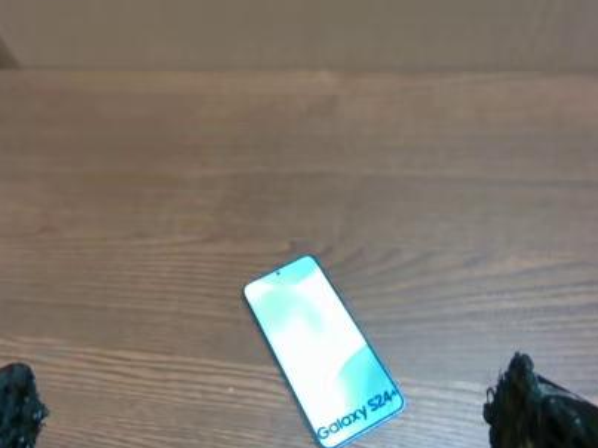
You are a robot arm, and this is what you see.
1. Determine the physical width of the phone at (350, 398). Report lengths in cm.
7.3 centimetres
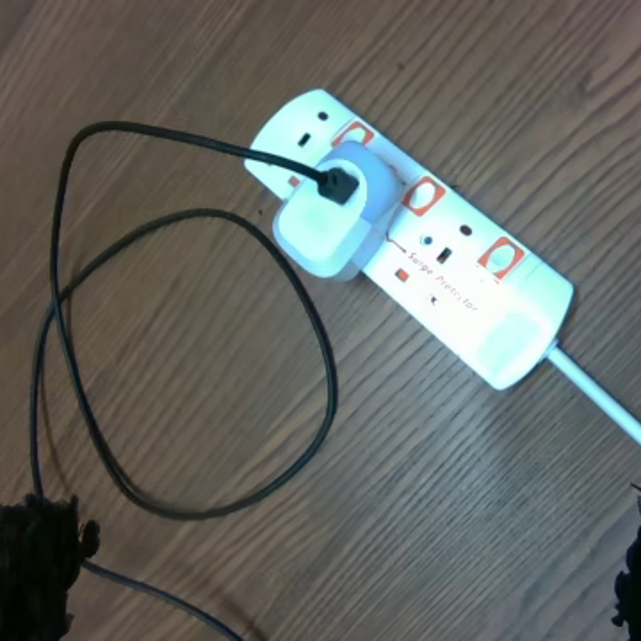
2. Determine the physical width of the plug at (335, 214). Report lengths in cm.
6.7 centimetres
